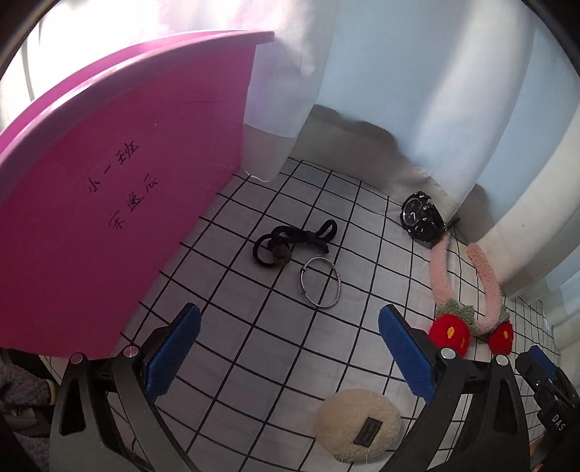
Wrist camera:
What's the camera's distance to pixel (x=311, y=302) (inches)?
8.1 in.
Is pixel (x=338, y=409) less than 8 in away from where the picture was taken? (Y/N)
Y
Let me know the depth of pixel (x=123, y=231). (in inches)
Somewhere near 4.6 in.
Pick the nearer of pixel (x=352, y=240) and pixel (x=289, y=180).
Pixel (x=352, y=240), it seems.
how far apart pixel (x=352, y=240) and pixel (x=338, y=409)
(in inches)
It comes to 7.0 in.
